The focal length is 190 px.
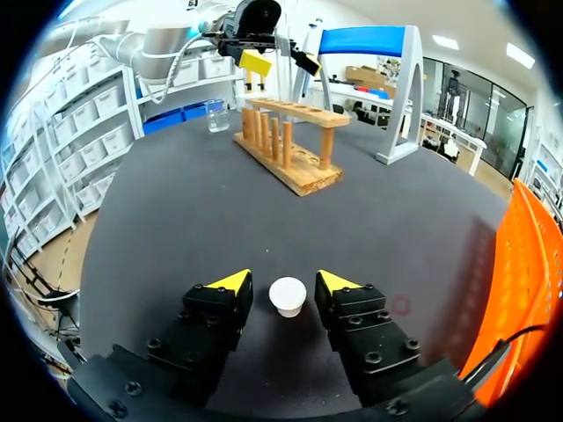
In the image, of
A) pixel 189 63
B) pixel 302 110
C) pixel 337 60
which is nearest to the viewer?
pixel 302 110

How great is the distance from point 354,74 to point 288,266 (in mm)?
3497

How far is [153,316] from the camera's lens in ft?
0.33

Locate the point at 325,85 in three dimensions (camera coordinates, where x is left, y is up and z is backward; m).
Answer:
(-0.116, 0.349, -0.452)

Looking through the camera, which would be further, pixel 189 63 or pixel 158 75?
pixel 189 63

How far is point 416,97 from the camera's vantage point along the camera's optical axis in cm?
25.5

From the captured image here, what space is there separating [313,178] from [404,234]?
11.9 centimetres

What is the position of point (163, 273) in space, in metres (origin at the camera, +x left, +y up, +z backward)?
(0.109, -0.061, -0.131)

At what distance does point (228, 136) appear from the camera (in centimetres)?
39.7

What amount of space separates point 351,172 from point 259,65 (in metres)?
0.19

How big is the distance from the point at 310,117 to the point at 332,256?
0.477 ft

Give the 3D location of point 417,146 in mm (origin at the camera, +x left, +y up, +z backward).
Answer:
(-305, 136, -333)

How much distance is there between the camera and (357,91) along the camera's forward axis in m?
1.78

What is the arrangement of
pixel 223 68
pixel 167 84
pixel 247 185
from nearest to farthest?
pixel 247 185 < pixel 167 84 < pixel 223 68

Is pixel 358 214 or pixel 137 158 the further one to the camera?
pixel 137 158

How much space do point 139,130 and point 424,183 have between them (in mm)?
2018

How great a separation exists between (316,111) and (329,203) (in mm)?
116

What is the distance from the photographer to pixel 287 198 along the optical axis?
21.0 centimetres

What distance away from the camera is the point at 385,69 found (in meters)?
2.97

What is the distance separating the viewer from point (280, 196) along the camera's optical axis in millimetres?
213

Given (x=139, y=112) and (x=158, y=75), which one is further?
(x=139, y=112)

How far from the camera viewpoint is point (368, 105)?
270.8 cm

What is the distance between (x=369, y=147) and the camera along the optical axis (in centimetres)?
33.5
